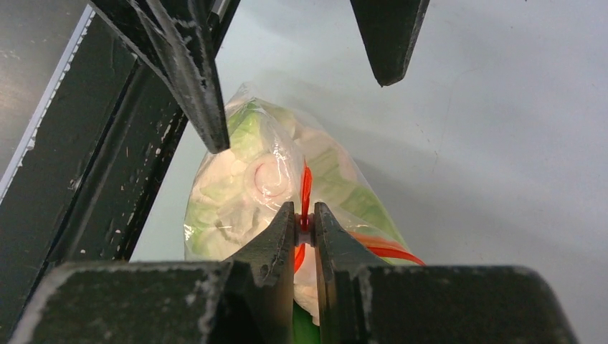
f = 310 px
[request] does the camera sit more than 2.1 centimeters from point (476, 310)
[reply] yes
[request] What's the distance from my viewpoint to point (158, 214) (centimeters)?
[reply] 33.9
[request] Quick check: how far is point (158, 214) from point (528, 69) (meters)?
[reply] 0.543
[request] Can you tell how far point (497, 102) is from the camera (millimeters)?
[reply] 437
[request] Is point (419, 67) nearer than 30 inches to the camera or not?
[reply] yes
